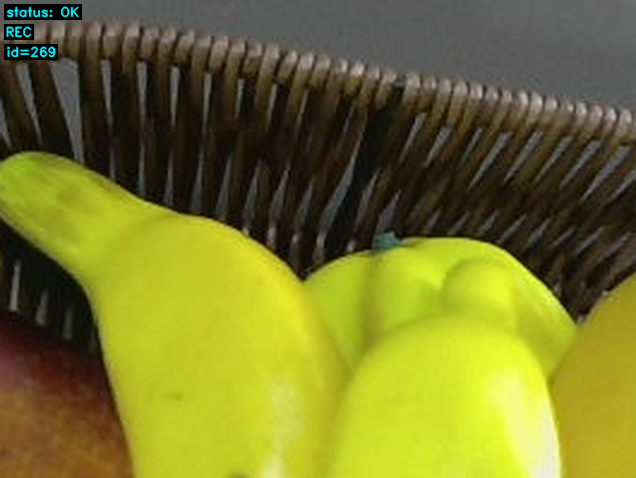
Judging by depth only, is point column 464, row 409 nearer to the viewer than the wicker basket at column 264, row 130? Yes
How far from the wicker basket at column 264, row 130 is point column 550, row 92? Straight line: 3.1 inches.
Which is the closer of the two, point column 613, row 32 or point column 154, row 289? Point column 154, row 289 is nearer the lens.
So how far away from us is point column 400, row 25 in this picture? Around 10.0 inches.
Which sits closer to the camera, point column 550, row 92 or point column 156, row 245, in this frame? Closer: point column 156, row 245
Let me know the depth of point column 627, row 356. The camera is 6.9 inches from point column 627, row 356.
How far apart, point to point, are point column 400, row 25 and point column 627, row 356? It's about 4.3 inches.
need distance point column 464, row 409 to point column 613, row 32 Just about 5.7 inches.
